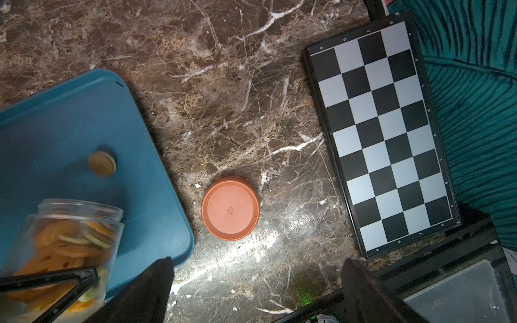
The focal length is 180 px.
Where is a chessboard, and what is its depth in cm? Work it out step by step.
Position in the image: (377, 133)
Endpoints: (354, 30), (413, 240)
Size in the image = sqrt((413 - 354)^2 + (240 - 30)^2) = 218 px
Physical size: about 27.2 cm
Distance from the camera = focal length * physical size / size in the image = 180 * 27.2 / 218 = 22.5 cm
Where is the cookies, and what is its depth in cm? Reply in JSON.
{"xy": [64, 245], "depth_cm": 17.3}
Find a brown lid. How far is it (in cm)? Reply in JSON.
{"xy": [230, 208], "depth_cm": 24.7}
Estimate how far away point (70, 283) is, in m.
0.159
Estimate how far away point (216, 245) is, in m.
0.267
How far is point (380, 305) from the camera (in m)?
0.067
